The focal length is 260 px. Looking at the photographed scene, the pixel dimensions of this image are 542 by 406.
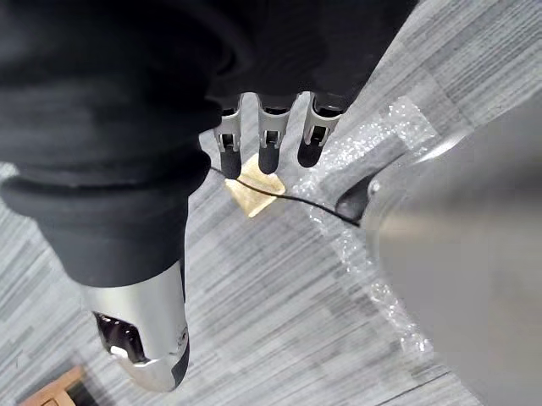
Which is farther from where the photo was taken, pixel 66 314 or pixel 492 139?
pixel 66 314

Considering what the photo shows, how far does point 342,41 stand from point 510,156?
91 mm

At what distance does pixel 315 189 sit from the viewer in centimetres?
63.3

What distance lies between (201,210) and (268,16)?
65.9cm

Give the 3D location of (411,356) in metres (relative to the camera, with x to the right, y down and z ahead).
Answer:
(0.329, 0.320, 0.566)

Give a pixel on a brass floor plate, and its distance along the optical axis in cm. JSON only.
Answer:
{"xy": [251, 196], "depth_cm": 64.7}

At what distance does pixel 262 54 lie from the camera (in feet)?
0.20

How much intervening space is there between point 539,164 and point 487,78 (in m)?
0.63

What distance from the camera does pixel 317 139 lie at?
150 millimetres

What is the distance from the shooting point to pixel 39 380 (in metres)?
0.93

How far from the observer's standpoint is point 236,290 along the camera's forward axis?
676 mm

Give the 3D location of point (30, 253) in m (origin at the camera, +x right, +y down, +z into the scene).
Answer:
(-0.804, 0.140, 0.879)

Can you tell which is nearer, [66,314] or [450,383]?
[450,383]

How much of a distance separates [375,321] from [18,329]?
4.074 ft

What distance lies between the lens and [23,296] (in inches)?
35.92

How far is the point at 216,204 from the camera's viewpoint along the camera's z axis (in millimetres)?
675

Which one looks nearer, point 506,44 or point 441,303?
point 441,303

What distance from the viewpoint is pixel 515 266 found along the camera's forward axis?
9.0cm
